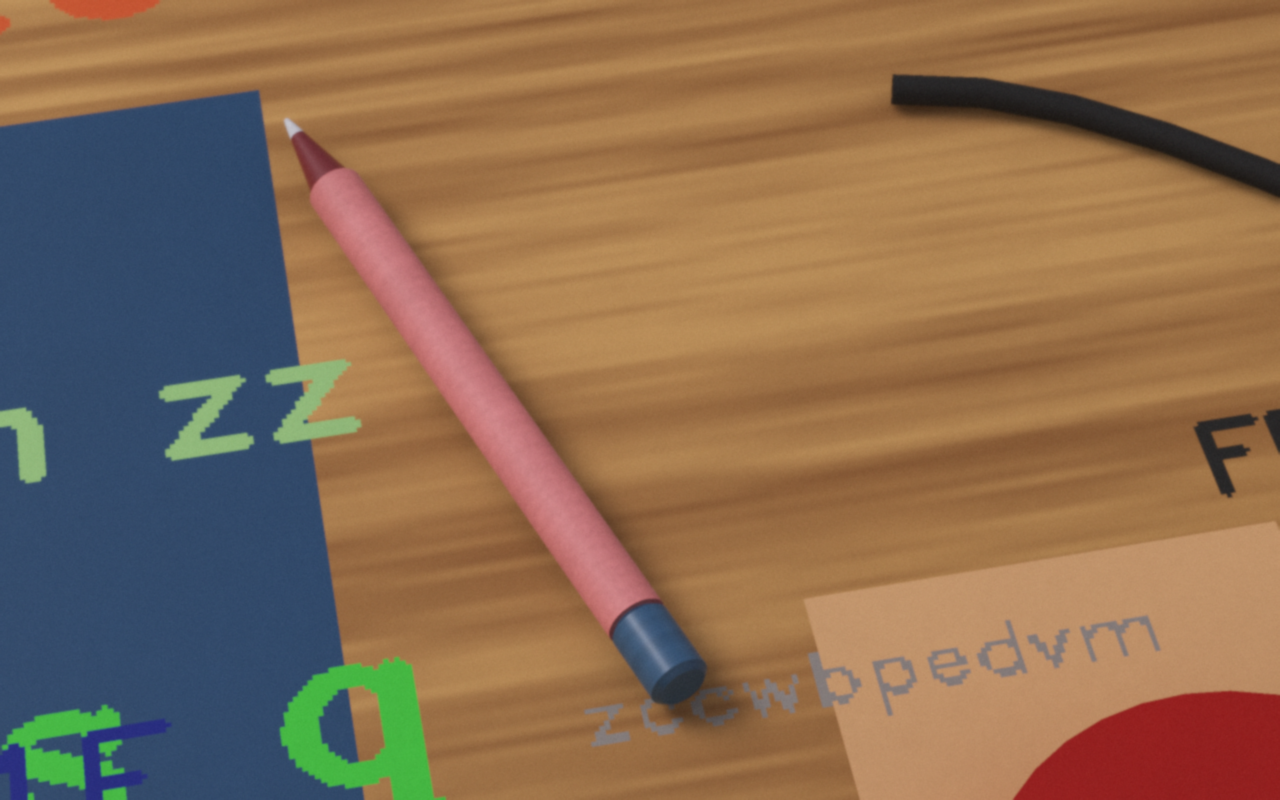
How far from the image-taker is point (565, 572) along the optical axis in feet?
1.282

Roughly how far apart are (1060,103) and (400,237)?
0.357 ft

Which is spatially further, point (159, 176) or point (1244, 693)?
point (159, 176)

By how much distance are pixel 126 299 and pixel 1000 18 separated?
0.501 ft

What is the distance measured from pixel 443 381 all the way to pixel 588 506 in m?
0.033

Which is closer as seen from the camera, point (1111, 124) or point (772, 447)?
point (772, 447)

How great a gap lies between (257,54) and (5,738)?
0.137 meters

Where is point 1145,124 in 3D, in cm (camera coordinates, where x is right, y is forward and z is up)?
(8.1, 44.5, 4.4)

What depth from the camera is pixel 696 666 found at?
1.234ft

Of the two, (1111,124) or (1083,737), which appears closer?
(1083,737)

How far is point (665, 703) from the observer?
378mm

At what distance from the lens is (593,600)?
385mm

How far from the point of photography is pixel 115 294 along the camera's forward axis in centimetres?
43.1

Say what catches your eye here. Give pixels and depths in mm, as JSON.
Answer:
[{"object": "pen", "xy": [503, 430], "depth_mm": 401}]

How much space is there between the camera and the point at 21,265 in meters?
0.435

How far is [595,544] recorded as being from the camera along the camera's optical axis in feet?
1.272

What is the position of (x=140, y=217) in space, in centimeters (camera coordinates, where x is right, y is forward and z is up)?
(-7.9, 44.1, 2.9)

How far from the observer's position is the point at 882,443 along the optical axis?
1.345 ft
